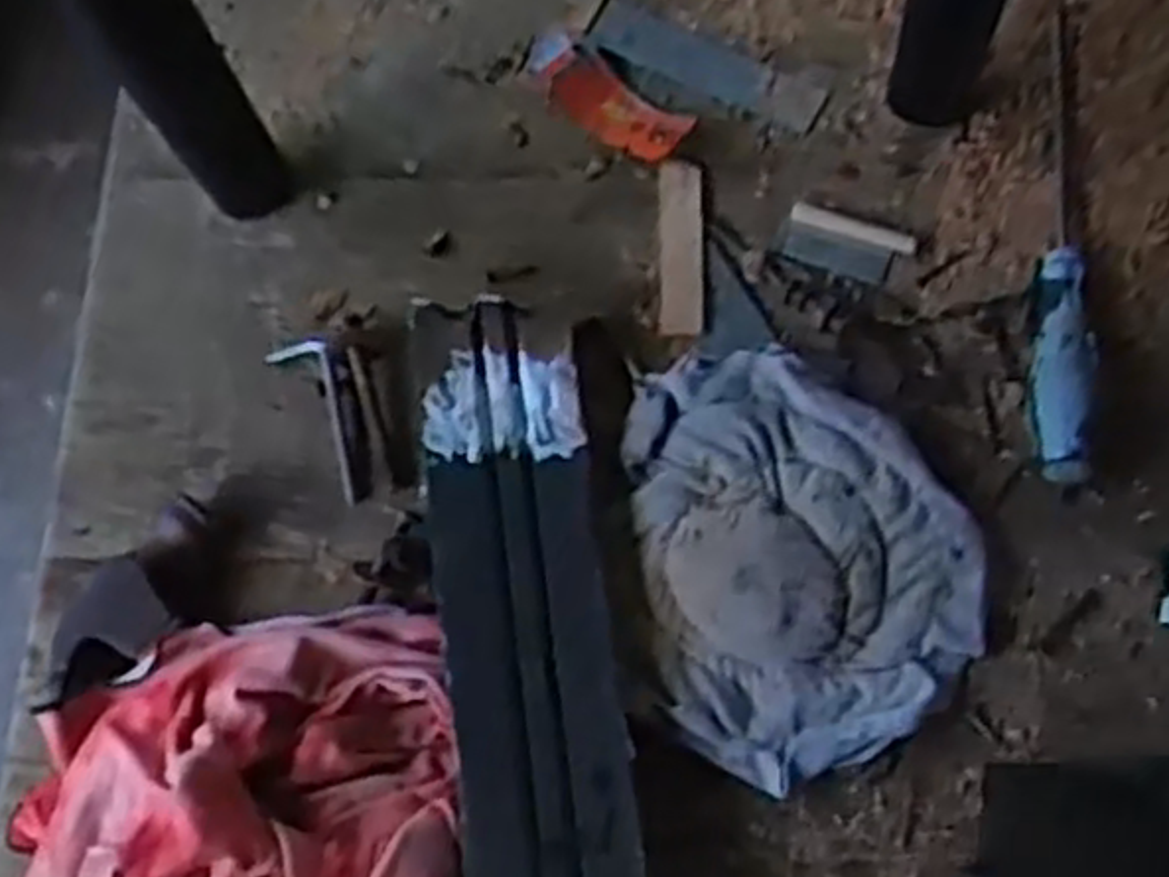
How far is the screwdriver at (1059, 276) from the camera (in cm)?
60.1
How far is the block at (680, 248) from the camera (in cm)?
60.9
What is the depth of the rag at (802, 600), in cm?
55.5
